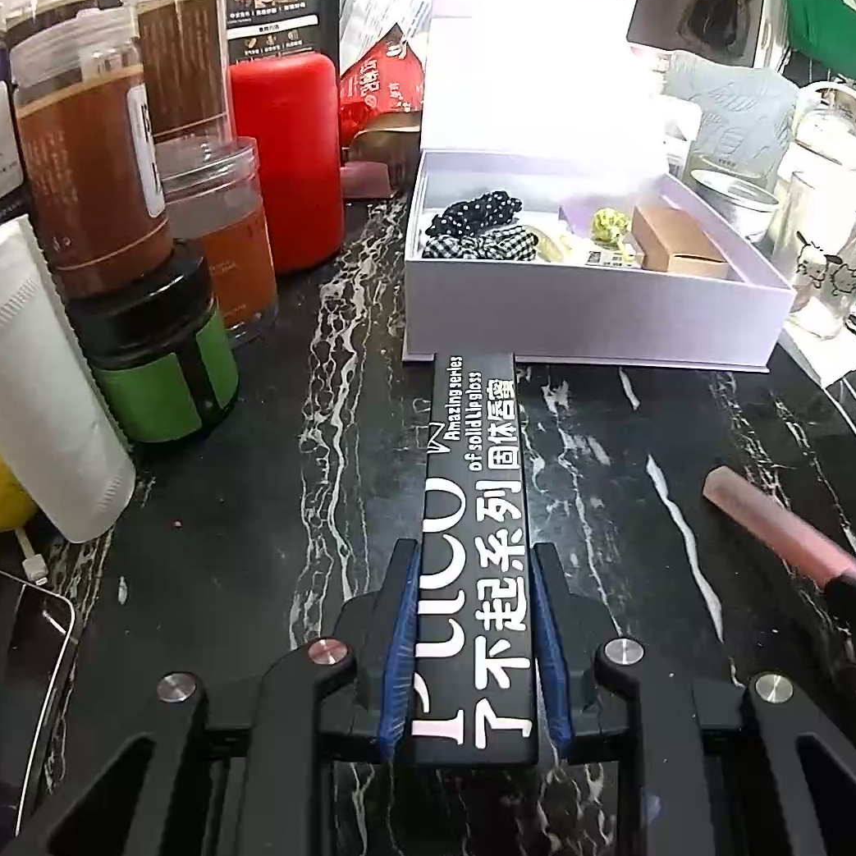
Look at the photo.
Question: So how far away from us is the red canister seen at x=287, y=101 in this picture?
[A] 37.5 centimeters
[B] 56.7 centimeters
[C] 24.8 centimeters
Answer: [C]

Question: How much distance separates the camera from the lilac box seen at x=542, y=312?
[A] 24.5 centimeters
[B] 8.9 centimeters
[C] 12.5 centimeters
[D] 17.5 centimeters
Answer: [A]

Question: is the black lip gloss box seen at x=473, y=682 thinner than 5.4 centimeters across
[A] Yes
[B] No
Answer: [A]

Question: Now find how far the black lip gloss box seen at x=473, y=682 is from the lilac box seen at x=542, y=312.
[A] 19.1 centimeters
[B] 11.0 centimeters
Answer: [A]

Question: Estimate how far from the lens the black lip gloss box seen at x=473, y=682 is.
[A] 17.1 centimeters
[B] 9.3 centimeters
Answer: [B]

